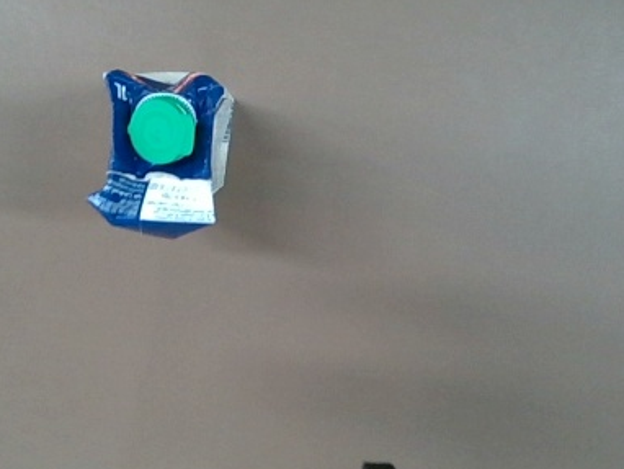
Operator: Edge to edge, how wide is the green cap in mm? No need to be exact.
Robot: 32
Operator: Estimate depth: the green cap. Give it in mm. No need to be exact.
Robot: 298
